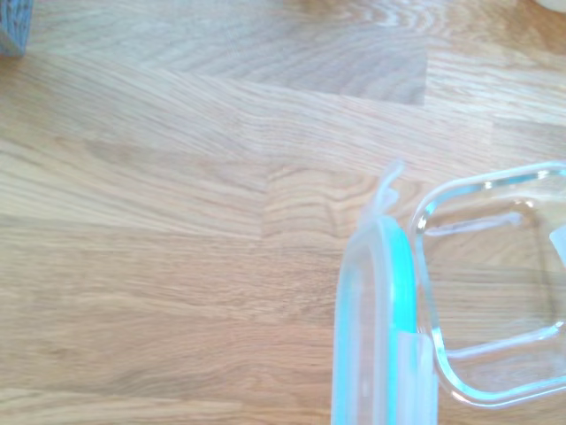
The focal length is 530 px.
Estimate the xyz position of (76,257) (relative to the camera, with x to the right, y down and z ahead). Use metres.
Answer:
(-0.127, 0.025, 0.317)

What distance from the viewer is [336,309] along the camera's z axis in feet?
1.09

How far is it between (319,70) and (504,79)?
0.425 feet

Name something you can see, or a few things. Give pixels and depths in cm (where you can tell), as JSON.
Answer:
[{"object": "lid", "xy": [376, 328]}, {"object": "open food container", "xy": [496, 293], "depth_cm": 35.4}]

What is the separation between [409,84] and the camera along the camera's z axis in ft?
1.17

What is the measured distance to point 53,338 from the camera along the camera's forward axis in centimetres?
31.1

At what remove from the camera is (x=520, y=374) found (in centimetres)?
35.2

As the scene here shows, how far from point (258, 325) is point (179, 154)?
0.12m

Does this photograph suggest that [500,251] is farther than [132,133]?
Yes

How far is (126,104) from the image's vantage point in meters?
0.33

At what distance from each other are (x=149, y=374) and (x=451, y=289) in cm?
19.8

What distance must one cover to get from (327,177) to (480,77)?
0.13 meters

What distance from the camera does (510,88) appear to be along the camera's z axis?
36.8cm

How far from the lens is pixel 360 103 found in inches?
13.83

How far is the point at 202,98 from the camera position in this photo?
33.5cm

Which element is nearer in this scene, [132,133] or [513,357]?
[132,133]

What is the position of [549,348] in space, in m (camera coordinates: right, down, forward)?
(0.173, 0.089, 0.357)
